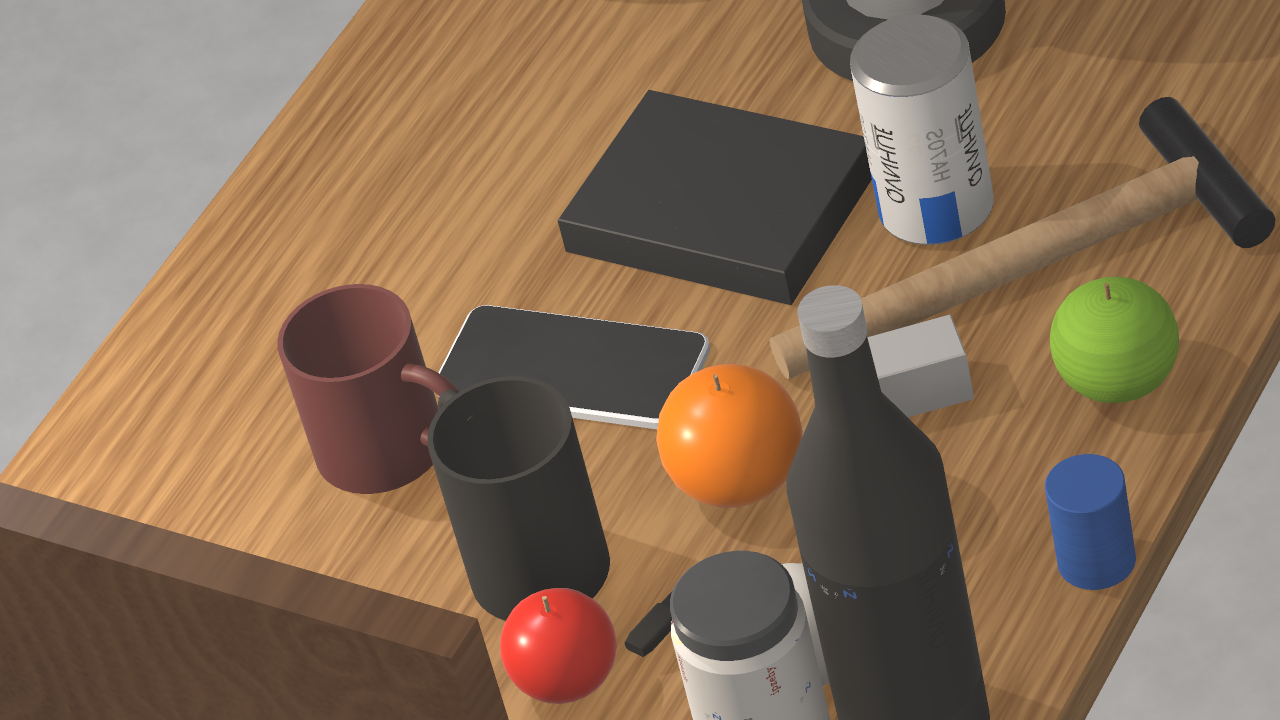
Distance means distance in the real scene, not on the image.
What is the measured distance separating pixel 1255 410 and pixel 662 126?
1.12 m

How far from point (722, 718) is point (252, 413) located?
0.44 meters

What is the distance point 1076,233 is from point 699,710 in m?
0.42

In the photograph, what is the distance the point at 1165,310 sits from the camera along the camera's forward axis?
2.29 meters

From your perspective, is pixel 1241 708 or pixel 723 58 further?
pixel 1241 708

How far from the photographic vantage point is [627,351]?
7.883ft

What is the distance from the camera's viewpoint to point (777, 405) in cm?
228.0

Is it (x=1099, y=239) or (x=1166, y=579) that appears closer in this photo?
(x=1099, y=239)

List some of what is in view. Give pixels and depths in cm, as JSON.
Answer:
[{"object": "phone", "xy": [578, 360], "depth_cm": 240.5}, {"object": "cylinder", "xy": [1090, 521], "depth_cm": 219.2}]

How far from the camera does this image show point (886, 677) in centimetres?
210.5

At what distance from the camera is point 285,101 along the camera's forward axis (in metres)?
3.98

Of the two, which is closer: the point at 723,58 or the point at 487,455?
the point at 487,455

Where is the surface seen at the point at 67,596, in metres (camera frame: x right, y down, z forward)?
(-0.220, 0.091, 1.657)

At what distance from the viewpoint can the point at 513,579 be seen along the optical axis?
2.26 m

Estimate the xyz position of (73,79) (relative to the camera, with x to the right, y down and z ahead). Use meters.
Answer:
(-0.533, -0.264, 4.055)

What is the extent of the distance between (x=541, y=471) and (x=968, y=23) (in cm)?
46.0

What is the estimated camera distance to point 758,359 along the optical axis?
7.847 ft

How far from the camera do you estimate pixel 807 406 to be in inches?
92.90
